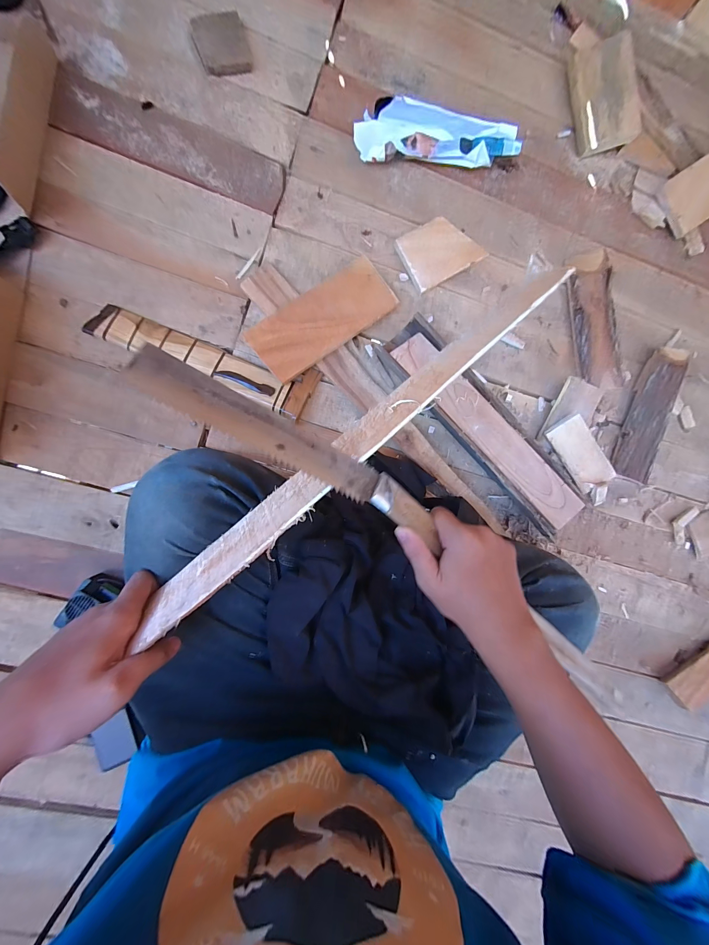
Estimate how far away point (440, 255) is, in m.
0.54
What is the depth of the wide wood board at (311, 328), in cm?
50.1
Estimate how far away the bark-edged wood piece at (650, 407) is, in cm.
58.3
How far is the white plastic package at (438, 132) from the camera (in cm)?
52.5
